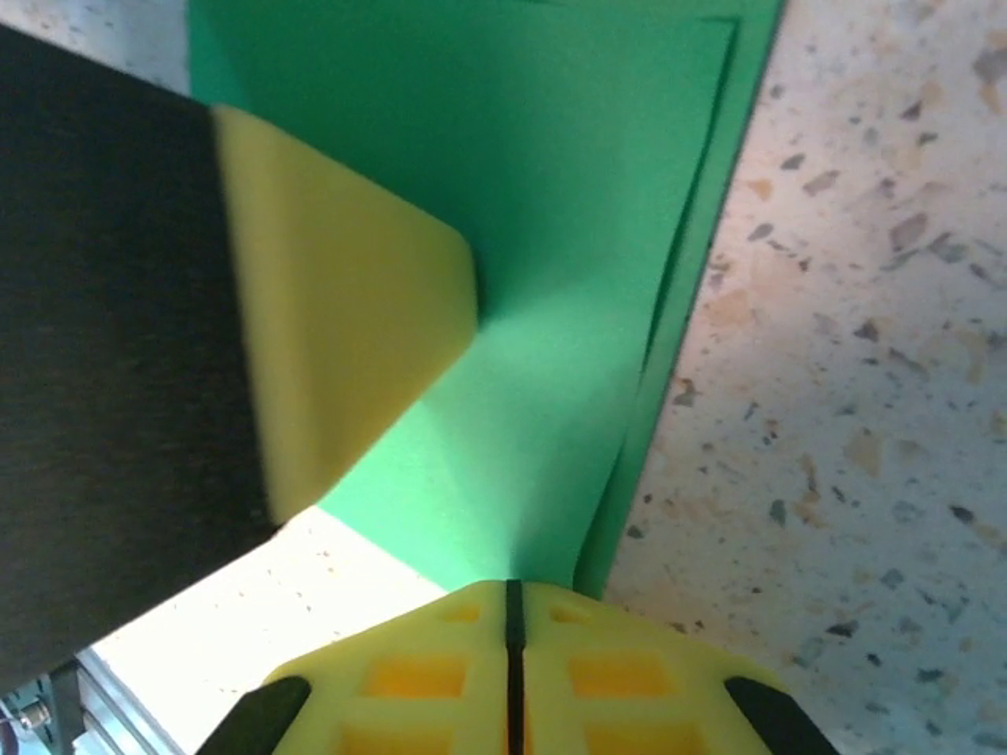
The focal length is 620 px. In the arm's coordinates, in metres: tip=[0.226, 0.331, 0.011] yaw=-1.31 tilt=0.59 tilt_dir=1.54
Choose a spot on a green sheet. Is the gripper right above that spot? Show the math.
Green sheet: at (554, 129)
Spot straight below the gripper: (530, 596)
Gap right in the image ≈ 0.006 m
Gap up in the image ≈ 0.068 m
Image right, in the arm's axes = (cos(yaw), sin(yaw)) = (cos(-1.31), sin(-1.31)) = (0.258, -0.966)
Image up, in the arm's axes = (-sin(yaw), cos(yaw)) = (0.966, 0.258)
Move = gap right · image right + gap up · image up = 0.006 · (0.258, -0.966) + 0.068 · (0.966, 0.258) = (0.067, 0.012) m
Goal = tip + move = (0.226, 0.331) + (0.067, 0.012) = (0.293, 0.343) m
Distance to move = √(0.067² + 0.012²) = 0.068 m
Lined up (within 0.02 m)? 0.068 ≥ 0.02, so no
